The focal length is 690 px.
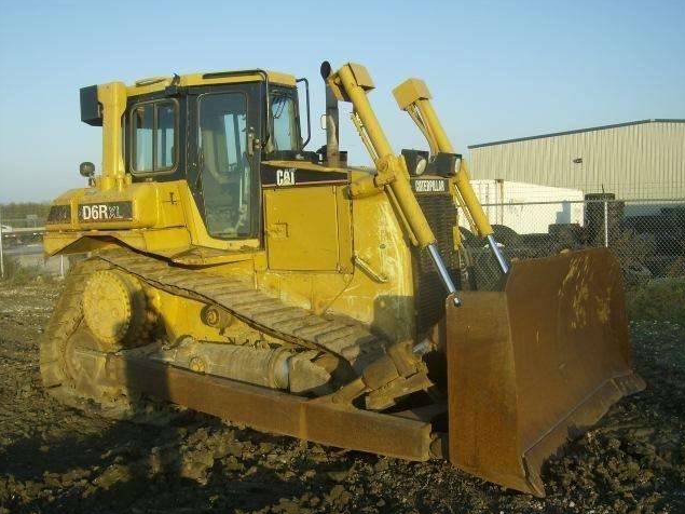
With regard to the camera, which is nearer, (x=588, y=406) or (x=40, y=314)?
(x=588, y=406)

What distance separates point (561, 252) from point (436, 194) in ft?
4.12

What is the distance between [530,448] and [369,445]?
1046 millimetres

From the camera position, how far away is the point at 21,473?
207 inches

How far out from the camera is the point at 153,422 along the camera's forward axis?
6.40m

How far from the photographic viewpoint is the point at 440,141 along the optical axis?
657cm

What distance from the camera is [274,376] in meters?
5.47

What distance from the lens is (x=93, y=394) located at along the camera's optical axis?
22.7 ft

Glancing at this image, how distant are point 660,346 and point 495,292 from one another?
5.27m

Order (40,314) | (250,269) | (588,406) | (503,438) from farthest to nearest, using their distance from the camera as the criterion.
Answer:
(40,314) → (250,269) → (588,406) → (503,438)

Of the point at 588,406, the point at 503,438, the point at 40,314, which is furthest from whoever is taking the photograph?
the point at 40,314

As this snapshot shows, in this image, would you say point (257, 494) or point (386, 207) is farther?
point (386, 207)

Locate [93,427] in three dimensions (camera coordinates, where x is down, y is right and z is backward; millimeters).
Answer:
(1592, -2335, -6510)

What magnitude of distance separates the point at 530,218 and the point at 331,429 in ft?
55.4

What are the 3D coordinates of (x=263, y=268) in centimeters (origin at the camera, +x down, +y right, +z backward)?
(10, -71, -623)

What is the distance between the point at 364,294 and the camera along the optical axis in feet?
18.8

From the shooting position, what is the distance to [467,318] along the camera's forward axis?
13.9ft

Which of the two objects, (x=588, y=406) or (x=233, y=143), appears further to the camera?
(x=233, y=143)

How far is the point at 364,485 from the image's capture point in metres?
4.70

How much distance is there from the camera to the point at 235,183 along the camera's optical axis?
6329 millimetres

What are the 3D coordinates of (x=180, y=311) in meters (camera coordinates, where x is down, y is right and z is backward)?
(0.52, -1.54, -6.59)

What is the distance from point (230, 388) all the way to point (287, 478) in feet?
3.05

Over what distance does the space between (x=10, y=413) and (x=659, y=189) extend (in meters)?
25.8
